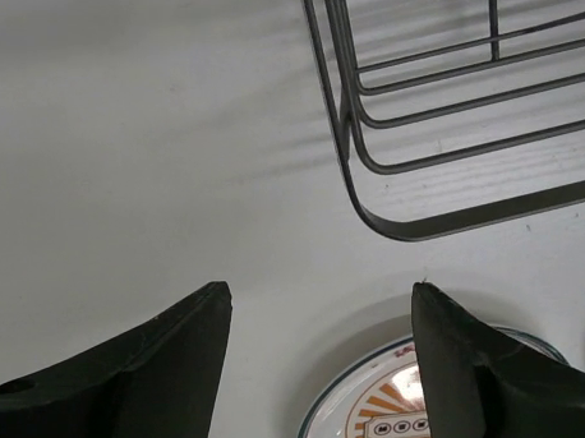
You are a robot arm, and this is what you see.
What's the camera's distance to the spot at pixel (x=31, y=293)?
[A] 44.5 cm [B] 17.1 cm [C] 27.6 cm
[C] 27.6 cm
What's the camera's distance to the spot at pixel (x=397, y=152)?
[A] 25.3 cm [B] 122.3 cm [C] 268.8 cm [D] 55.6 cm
[A] 25.3 cm
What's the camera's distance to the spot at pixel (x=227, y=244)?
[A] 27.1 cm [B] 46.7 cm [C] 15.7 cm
[A] 27.1 cm
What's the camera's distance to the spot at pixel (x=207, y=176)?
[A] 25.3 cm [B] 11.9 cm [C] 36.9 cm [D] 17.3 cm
[A] 25.3 cm
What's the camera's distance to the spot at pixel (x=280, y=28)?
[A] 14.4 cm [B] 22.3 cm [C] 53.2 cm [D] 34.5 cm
[B] 22.3 cm
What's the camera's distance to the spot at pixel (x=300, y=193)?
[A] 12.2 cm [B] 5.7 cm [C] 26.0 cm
[C] 26.0 cm
